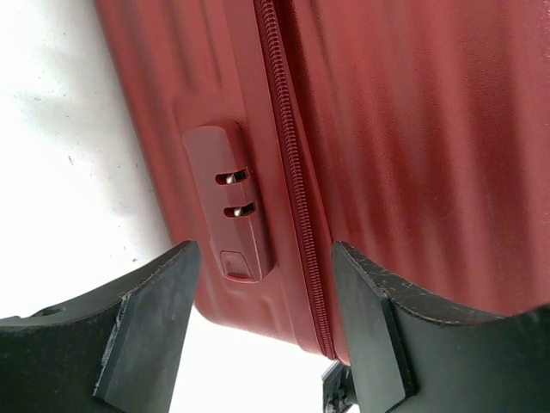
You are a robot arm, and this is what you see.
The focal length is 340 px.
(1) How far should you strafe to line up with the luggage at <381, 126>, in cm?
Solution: Right: 4.9 centimeters
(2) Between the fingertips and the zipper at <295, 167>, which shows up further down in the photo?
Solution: The fingertips
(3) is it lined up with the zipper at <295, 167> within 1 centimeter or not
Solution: No
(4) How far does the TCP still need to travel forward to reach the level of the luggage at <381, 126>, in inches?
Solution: 1.3 inches
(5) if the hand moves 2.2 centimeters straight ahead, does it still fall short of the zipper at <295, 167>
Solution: Yes
